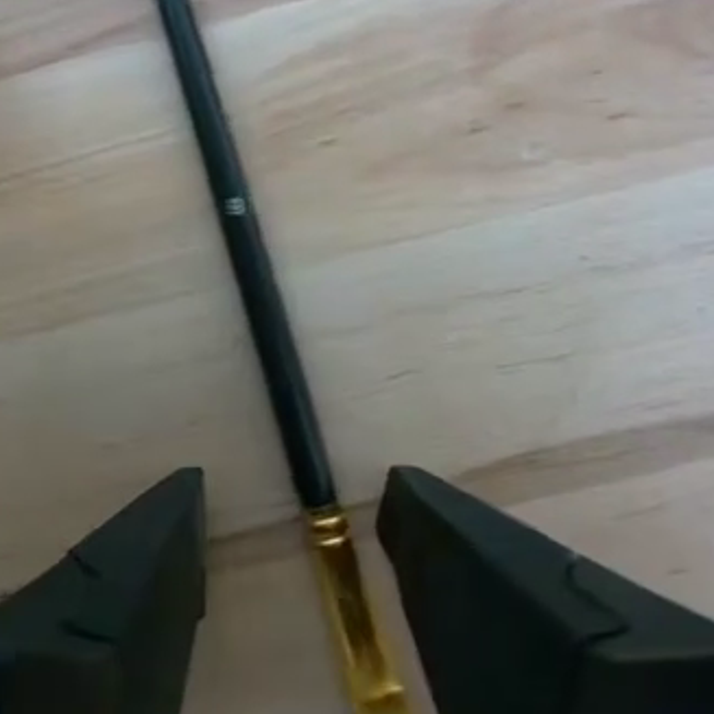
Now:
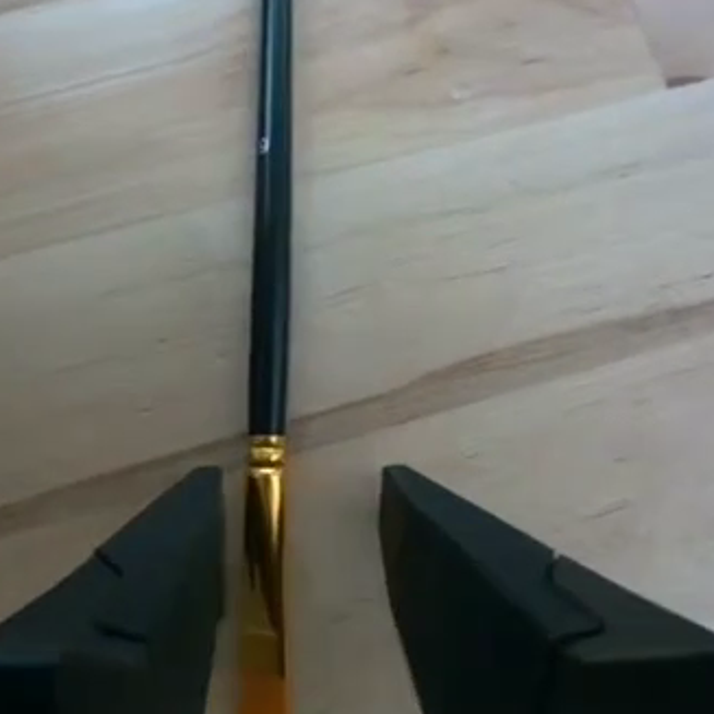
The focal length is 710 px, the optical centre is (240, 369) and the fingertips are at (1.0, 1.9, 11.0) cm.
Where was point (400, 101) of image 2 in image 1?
[462, 164]
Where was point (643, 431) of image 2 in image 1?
[706, 541]
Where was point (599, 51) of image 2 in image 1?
[700, 102]
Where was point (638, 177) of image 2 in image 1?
out of view
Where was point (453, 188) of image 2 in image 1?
[514, 265]
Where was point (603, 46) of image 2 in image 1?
[706, 97]
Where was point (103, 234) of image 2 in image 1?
[141, 308]
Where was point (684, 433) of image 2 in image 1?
out of view
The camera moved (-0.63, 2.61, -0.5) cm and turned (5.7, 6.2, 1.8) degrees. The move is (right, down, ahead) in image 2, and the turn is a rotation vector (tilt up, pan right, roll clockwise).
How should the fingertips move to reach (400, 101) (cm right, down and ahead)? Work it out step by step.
In image 1: (462, 164)
Lens distortion: small
Without the rotation = (462, 164) rotated by (-5.7, -6.2, -1.8) degrees = (371, 238)
Parallax in y = 238 - 101 = 137 px
Pixels from centre = 238 - 369 = -131 px
Depth = (focal length * move down - pixels from centre * move ahead) / parallax = (710 * 2.61 - (-131) * (-0.5)) / 137 = (1853.1 - 65.5) / 137 = 1787.6 / 137 = 13.0 cm
Right of the camera = (x - centre x) * depth / focal length = (400 - 240) * 13.0 / 710 = 2.9 cm
Down from the camera = (y - centre y) * depth / focal length = (101 - 369) * 13.0 / 710 = -4.9 cm
From the fingertips = (right, down, depth) - fingertips = (2.9, -4.9, 13.0) - (1.0, 1.9, 11.0) = (1.9, -6.8, 2.0) cm
Between the fingers? no
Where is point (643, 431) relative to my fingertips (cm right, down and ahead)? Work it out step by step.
In image 1: (706, 541)
Lens distortion: small
Without the rotation = (706, 541) rotated by (-5.7, -6.2, -1.8) degrees = (620, 591)
Parallax in y = 591 - 431 = 160 px
Pixels from centre = 591 - 369 = 222 px
Depth = (focal length * move down - pixels from centre * move ahead) / parallax = (710 * 2.61 - 222 * (-0.5)) / 160 = (1853.1 - (-111)) / 160 = 1964.1 / 160 = 12.3 cm
Right of the camera = (x - centre x) * depth / focal length = (643 - 240) * 12.3 / 710 = 7.0 cm
Down from the camera = (y - centre y) * depth / focal length = (431 - 369) * 12.3 / 710 = 1.1 cm
From the fingertips = (right, down, depth) - fingertips = (7.0, 1.1, 12.3) - (1.0, 1.9, 11.0) = (6.0, -0.8, 1.3) cm
Between the fingers? no
